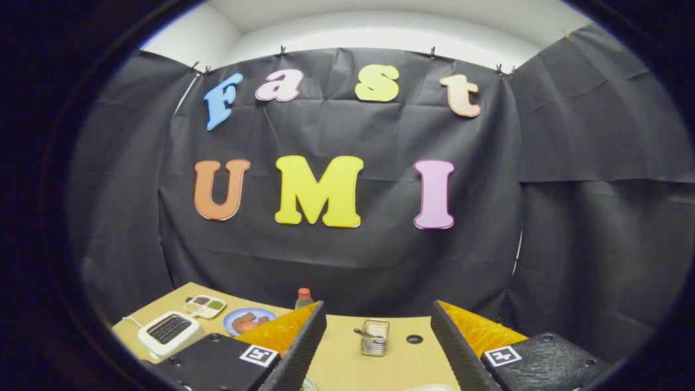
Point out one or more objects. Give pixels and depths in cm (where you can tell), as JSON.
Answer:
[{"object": "white toaster", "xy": [168, 332]}, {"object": "small wire basket", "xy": [374, 336]}, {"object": "wooden table", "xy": [364, 374]}, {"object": "small compartment tray", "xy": [205, 305]}, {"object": "orange cap", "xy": [303, 293], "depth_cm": 50.6}]

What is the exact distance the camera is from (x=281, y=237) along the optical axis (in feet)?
2.773

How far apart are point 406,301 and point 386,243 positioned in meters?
0.325

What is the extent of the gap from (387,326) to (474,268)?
484 mm

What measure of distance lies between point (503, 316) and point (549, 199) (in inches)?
26.41

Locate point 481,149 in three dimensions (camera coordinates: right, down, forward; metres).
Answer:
(0.538, -0.233, 0.738)

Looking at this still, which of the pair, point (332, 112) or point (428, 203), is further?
point (332, 112)

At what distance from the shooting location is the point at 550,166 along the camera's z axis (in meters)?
0.509

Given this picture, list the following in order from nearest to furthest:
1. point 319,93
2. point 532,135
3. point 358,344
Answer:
point 358,344
point 532,135
point 319,93

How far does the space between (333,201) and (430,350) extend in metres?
0.702

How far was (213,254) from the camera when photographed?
828mm

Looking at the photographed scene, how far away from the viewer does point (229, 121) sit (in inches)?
34.62

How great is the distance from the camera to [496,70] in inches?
28.23

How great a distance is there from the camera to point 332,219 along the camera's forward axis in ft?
2.759

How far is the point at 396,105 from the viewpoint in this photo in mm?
816

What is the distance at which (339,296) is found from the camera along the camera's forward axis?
806 millimetres

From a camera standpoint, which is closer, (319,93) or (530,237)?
(530,237)

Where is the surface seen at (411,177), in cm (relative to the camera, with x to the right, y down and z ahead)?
(24.6, -8.4, 80.5)
